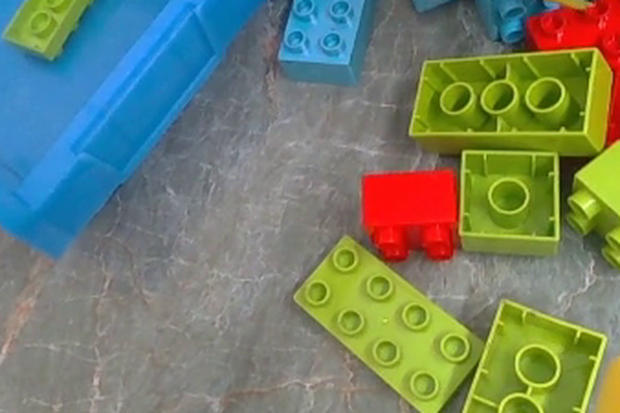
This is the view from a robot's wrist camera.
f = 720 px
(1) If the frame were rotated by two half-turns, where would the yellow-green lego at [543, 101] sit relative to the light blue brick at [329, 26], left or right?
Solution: right
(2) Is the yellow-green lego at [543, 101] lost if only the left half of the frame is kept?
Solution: yes
